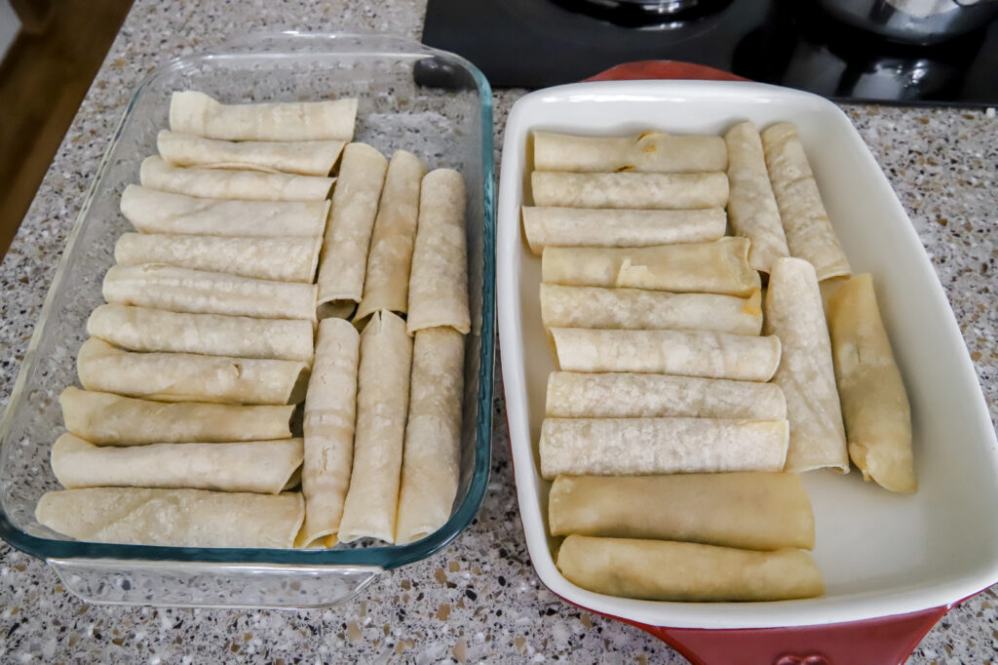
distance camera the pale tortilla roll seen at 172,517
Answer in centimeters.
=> 49.2 cm
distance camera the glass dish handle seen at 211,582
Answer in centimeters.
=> 47.5 cm
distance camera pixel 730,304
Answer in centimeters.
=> 55.2 cm
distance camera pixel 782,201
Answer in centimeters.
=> 60.7 cm
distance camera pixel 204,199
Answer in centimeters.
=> 63.0 cm
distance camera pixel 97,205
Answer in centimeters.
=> 60.3 cm
